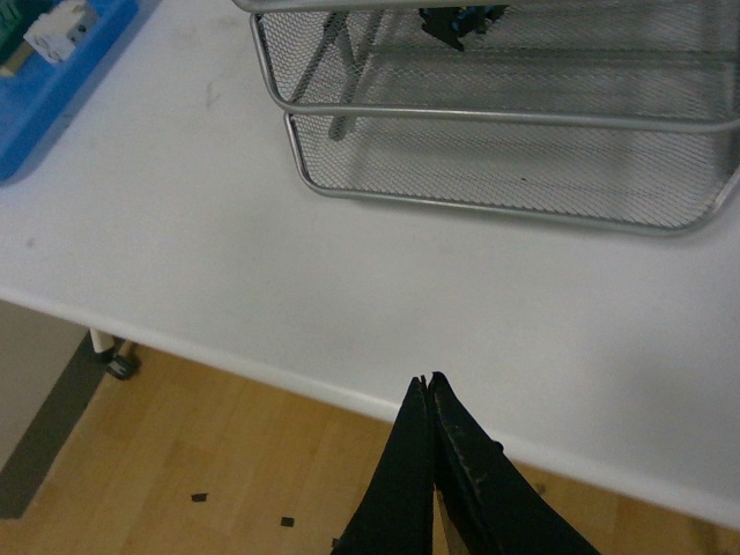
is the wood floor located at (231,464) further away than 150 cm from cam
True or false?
false

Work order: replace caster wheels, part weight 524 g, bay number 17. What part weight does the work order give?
The work order gives a part weight of 524 g.

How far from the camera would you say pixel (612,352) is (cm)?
25 cm

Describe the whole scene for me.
A white tabletop holds a stack of silver trays at the top and a blue tray with a few small items in the corner. Below the table edge there is a light brown floor with a few small dark marks. The dark, pointed fingers of a gripper reach in from the bottom.

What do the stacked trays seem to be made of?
Metal mesh.

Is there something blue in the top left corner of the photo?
Yes, a blue tray.

